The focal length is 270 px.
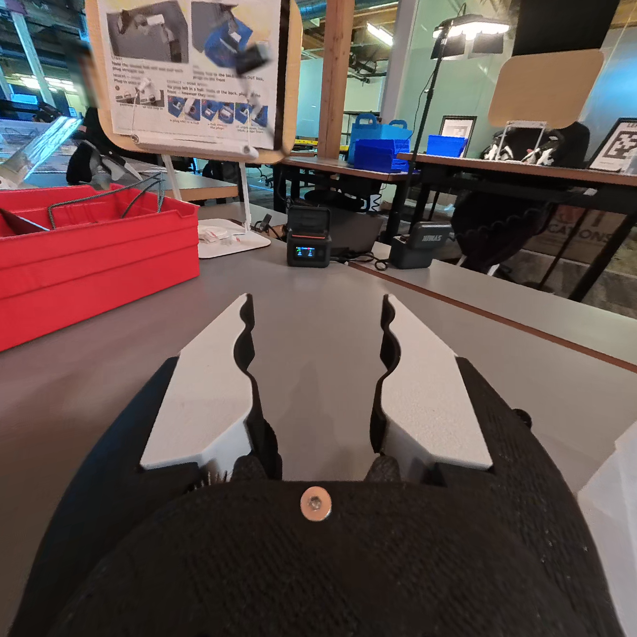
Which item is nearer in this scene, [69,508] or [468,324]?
[69,508]

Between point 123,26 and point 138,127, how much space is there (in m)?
0.136

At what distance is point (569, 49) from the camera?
998 mm

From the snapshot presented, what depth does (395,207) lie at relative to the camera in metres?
1.937

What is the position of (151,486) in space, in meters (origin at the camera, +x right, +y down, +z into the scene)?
(-0.035, 0.036, 0.057)

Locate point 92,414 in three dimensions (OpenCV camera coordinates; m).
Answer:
(-0.175, 0.074, 0.207)

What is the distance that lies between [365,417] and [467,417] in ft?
0.539

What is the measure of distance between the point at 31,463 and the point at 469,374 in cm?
26.4

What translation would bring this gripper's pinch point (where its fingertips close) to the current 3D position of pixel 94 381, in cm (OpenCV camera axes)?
(-19.6, 6.8, 8.1)

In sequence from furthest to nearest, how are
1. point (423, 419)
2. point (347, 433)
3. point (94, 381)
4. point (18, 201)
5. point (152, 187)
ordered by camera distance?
1. point (152, 187)
2. point (18, 201)
3. point (94, 381)
4. point (347, 433)
5. point (423, 419)

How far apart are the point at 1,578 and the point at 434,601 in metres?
0.213

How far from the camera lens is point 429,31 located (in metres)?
2.947

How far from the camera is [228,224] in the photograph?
63.8 centimetres

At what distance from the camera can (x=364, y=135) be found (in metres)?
1.942

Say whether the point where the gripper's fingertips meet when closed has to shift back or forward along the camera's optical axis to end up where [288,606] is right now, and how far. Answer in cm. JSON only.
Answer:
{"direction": "back", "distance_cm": 11.4}

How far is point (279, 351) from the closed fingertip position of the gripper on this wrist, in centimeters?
14.6

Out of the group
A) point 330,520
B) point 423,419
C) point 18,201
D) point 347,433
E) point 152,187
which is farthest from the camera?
point 152,187

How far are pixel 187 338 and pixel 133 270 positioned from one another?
11.6 cm

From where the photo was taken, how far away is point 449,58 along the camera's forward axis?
1.255 meters

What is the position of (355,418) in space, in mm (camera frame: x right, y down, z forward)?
(31, 84, 223)

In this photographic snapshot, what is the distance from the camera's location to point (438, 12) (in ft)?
9.379

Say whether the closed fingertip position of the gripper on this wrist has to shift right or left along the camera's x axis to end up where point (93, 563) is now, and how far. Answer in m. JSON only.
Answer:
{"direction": "left", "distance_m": 0.039}

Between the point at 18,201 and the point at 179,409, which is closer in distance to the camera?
the point at 179,409

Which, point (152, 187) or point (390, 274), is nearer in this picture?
point (390, 274)

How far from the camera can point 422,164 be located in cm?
151.2

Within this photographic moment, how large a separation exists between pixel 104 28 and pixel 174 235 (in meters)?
0.393

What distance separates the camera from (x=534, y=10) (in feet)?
3.163
